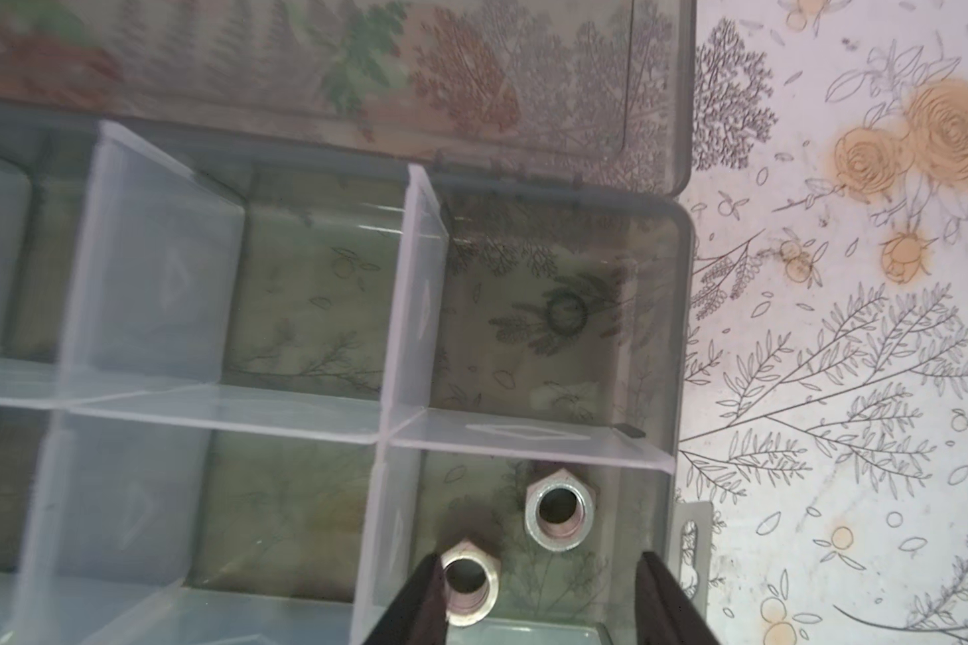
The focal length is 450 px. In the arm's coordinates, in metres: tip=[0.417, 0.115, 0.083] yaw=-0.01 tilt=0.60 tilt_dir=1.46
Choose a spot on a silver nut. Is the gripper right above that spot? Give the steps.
Silver nut: pixel (558, 496)
Going straight down, the gripper lands at: (531, 516)
Error right in the picture ≈ 0.011 m
Error up in the picture ≈ 0.003 m
Picture right, in the arm's axes = (cos(yaw), sin(yaw)) = (cos(-0.01), sin(-0.01)) = (1.000, -0.010)
Picture up, in the arm's axes = (-sin(yaw), cos(yaw)) = (0.010, 1.000)
Move = error right × picture right + error up × picture up = 0.011 × (1.000, -0.010) + 0.003 × (0.010, 1.000) = (0.011, 0.003) m
Goal = tip + move = (0.417, 0.115) + (0.011, 0.003) = (0.428, 0.118) m
Length of the move = √(0.011² + 0.003²) = 0.011 m
Lined up (within 0.02 m)? 0.011 < 0.02, so yes
